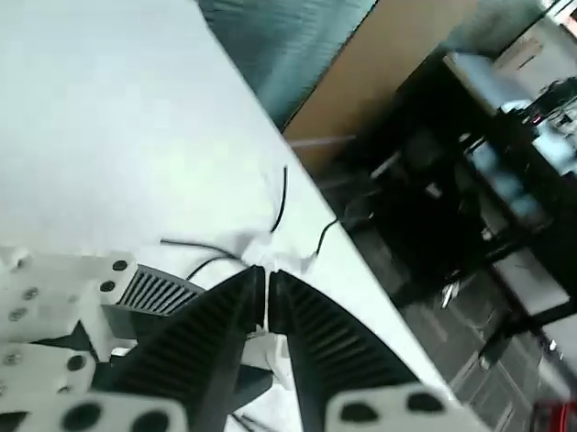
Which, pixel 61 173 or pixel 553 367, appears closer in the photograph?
pixel 61 173

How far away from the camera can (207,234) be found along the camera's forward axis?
486mm

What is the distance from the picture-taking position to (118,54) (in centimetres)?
57.2

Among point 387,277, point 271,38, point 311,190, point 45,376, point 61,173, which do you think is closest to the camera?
point 45,376

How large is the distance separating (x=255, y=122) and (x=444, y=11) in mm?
828

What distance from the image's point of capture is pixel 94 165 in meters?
0.460

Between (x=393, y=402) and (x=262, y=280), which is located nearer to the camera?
(x=393, y=402)

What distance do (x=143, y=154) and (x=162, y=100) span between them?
0.108m

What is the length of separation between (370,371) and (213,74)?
0.641 m

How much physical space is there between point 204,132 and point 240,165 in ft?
0.225

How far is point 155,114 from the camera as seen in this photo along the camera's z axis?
549 mm

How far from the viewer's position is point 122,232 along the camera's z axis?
43.1 cm

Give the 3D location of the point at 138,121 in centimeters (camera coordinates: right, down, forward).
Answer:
(-19.0, -12.0, 52.7)

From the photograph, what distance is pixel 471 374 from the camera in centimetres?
177.0

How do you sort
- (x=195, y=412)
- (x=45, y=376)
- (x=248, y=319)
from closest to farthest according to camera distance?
1. (x=195, y=412)
2. (x=248, y=319)
3. (x=45, y=376)

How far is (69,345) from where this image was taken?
0.503 feet

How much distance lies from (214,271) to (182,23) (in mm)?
457

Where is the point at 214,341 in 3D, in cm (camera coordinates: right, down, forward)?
(-1.6, 2.8, 9.3)

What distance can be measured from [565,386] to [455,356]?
0.649m

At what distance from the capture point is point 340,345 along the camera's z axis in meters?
0.095

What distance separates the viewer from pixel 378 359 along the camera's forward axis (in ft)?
0.300

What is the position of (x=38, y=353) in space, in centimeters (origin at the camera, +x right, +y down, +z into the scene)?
(-8.6, 4.7, 14.2)

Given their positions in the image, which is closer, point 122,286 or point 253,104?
point 122,286
